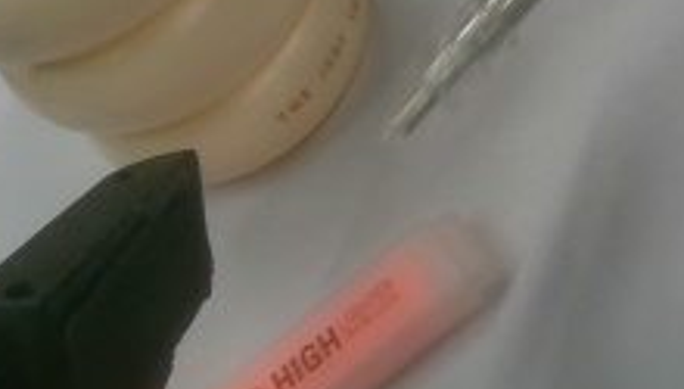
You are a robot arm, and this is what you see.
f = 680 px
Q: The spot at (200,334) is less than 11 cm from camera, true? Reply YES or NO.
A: NO.
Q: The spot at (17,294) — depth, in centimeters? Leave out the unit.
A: 6.9
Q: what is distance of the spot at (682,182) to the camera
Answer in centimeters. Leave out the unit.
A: 15.2
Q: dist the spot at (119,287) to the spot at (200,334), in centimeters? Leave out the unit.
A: 12.3
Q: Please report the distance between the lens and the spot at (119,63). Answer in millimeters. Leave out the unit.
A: 165
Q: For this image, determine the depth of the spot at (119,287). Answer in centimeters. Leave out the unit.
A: 7.6
